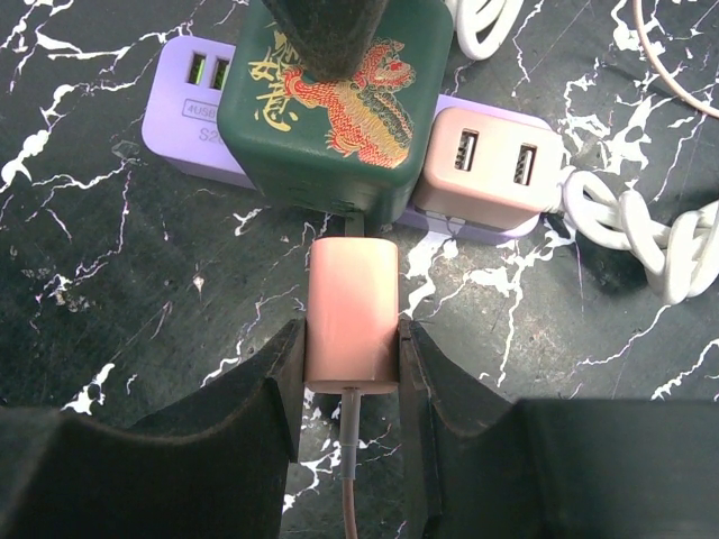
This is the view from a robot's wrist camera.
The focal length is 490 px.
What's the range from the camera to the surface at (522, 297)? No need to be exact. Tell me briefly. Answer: Somewhere near 21 centimetres.
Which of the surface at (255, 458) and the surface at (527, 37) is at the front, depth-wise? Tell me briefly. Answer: That would be the surface at (255, 458).
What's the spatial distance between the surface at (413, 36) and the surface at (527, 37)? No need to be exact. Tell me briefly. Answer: roughly 12 centimetres
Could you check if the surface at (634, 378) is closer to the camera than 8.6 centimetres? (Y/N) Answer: N
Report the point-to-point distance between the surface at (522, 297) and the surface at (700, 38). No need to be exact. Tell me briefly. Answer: 15 centimetres or so.
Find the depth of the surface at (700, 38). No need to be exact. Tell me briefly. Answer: It's 22 centimetres away.
